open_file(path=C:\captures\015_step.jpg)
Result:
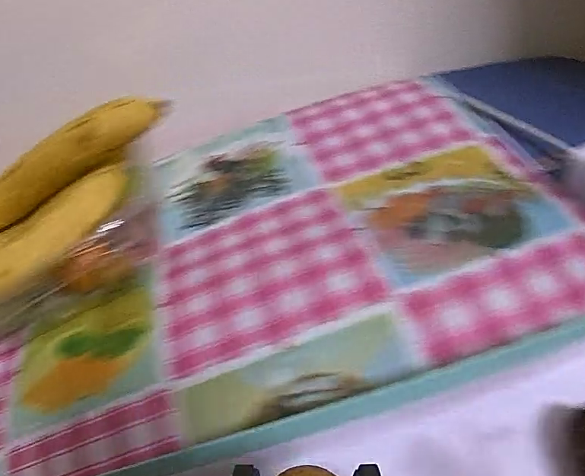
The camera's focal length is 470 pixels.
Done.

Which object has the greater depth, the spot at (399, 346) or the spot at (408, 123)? spot at (408, 123)
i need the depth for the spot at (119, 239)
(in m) 0.275
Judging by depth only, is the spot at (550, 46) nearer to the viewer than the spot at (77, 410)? no
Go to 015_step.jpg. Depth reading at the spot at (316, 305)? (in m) 0.230
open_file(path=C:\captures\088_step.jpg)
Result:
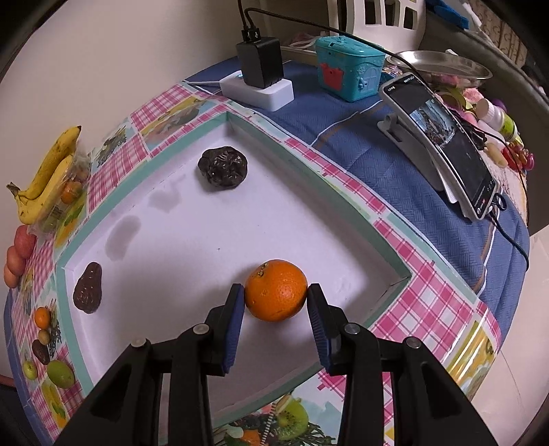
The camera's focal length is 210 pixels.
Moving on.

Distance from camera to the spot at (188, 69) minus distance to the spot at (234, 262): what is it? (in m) 0.180
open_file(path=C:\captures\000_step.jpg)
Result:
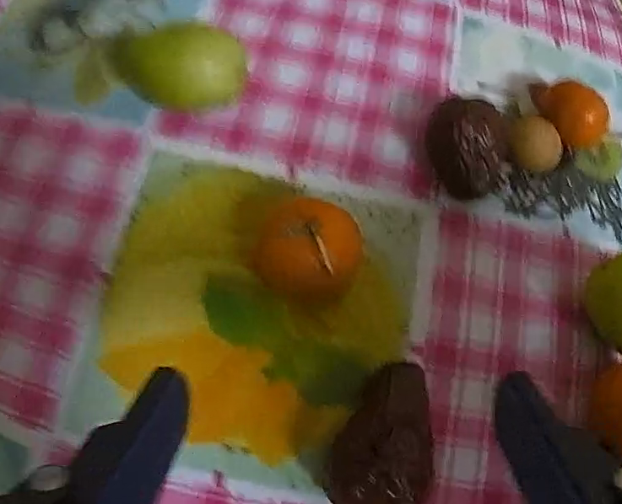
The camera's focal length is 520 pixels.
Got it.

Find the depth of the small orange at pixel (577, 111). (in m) 0.199
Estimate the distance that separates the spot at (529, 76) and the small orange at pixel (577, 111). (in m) 0.046
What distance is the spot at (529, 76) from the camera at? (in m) 0.235
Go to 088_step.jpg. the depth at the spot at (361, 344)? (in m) 0.065
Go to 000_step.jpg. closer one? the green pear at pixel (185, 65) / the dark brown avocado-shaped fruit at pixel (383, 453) dark brown avocado-shaped fruit
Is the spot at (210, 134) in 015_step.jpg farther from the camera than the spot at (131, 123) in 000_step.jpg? yes
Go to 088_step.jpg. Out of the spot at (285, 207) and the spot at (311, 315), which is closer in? spot at (311, 315)
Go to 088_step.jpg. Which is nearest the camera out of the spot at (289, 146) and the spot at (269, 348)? spot at (269, 348)
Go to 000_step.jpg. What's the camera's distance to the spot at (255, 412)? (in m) 0.164
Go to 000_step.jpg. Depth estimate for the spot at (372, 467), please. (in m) 0.138
